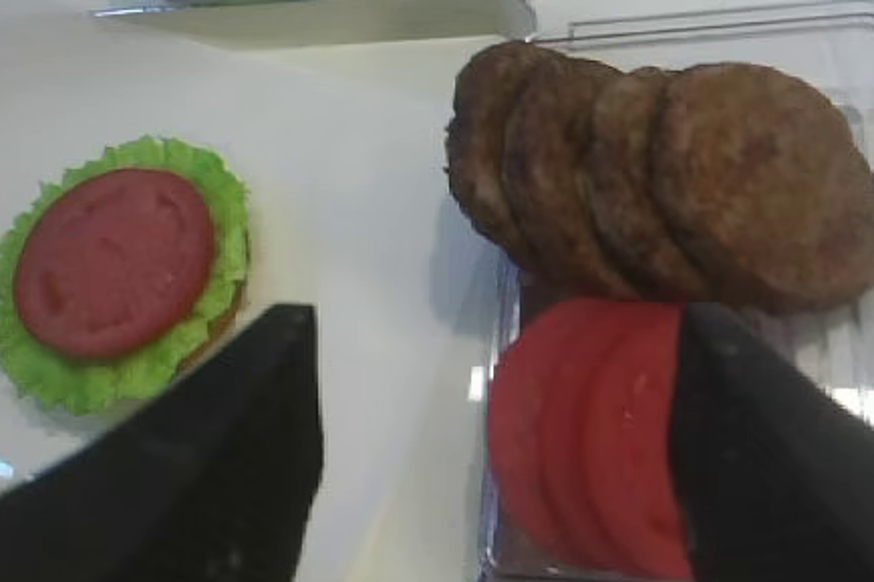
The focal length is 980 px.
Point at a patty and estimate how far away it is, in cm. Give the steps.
Position in the image: (760, 170)
Edge pixels: (704, 66), (825, 310)
Apparent size = √((825 − 704)² + (310 − 66)²) = 272 px
Actual size ≈ 9.1 cm
Distance from the camera = focal length × actual size ÷ apparent size = 980 × 9.1 ÷ 272 = 32.8 cm
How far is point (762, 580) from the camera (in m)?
0.087
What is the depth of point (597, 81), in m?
0.350
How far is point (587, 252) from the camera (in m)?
0.324
